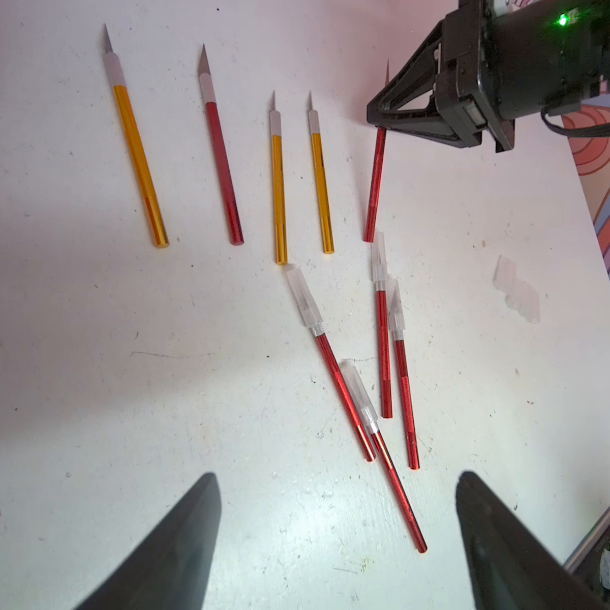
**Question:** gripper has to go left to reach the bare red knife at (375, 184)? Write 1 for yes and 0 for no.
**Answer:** 0

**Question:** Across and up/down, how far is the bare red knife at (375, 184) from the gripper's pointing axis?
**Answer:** 3.3 cm to the right and 3.8 cm up

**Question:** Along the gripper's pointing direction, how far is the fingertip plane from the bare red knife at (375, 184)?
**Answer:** Around 24.8 cm

